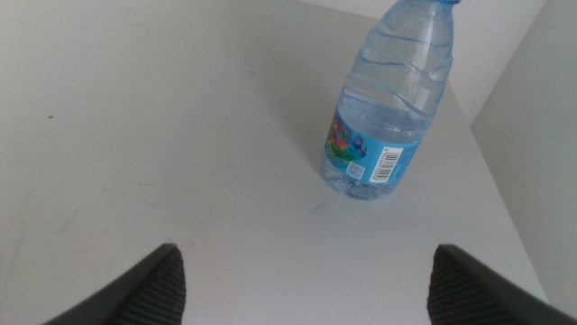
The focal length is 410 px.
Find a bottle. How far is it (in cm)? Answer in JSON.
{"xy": [393, 88], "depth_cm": 25.3}
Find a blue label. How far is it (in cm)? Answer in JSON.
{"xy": [373, 161], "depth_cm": 27.5}
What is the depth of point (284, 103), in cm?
38.4
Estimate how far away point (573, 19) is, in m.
0.492
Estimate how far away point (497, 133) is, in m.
0.613
